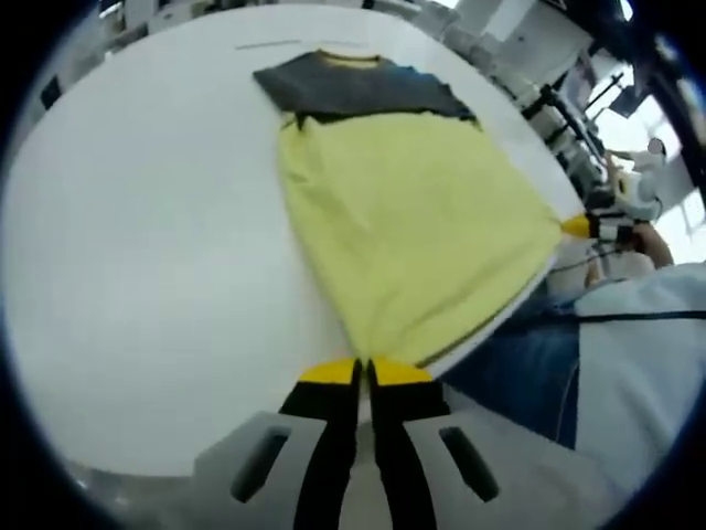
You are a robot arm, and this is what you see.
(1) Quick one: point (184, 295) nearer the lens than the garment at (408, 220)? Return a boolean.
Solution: True
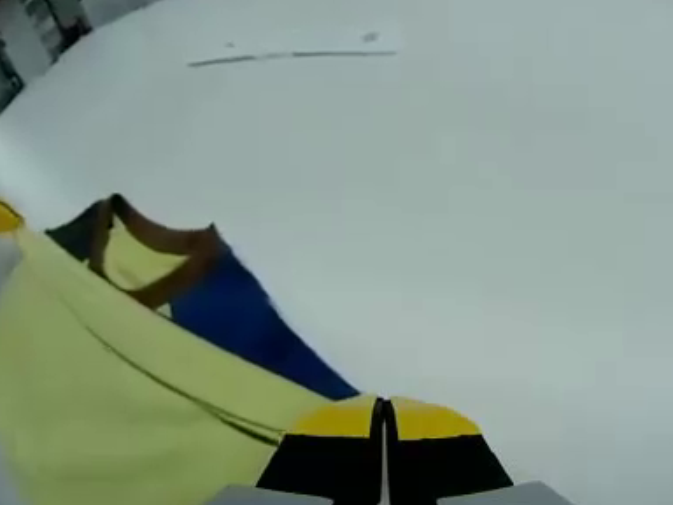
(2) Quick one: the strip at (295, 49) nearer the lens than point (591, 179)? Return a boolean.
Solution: False
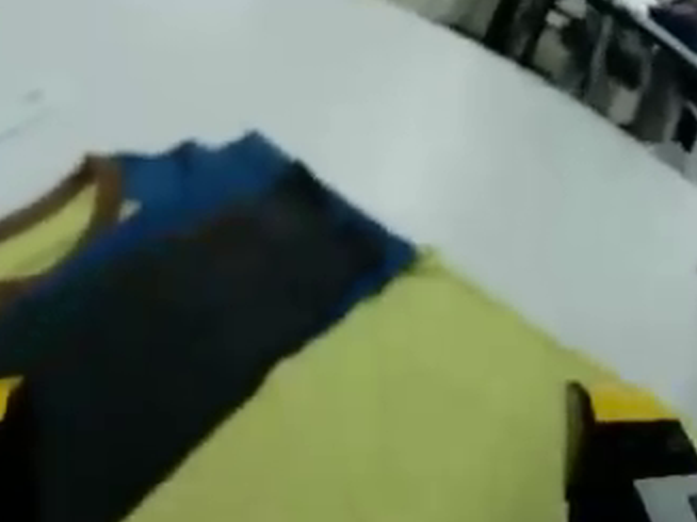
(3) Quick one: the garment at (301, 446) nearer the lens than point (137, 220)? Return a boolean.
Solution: True
